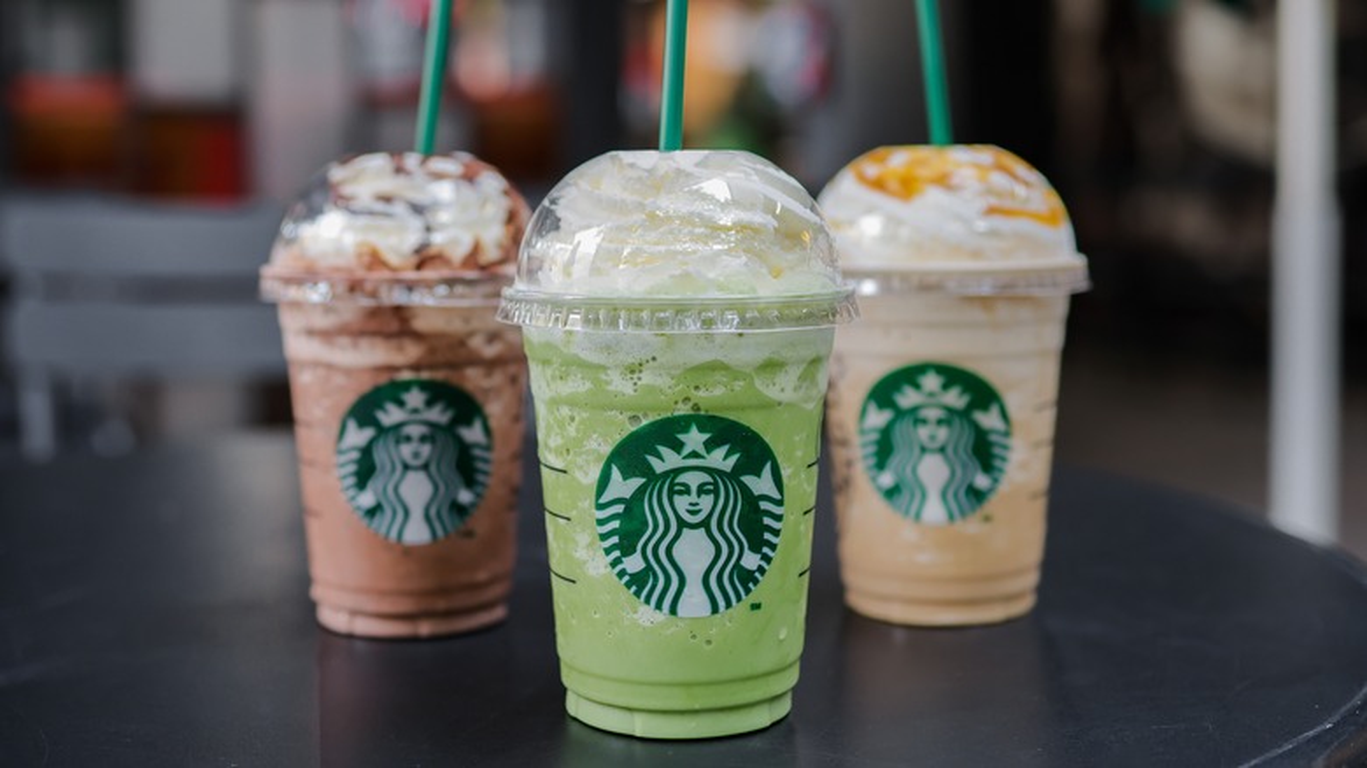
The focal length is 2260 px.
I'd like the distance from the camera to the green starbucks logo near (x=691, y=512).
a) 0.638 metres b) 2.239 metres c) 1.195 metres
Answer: a
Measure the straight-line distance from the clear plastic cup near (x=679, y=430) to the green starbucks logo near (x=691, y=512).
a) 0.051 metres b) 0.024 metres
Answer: b
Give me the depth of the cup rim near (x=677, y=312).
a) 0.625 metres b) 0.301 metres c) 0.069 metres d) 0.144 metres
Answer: a
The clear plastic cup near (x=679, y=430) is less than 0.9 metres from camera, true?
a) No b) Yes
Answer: b
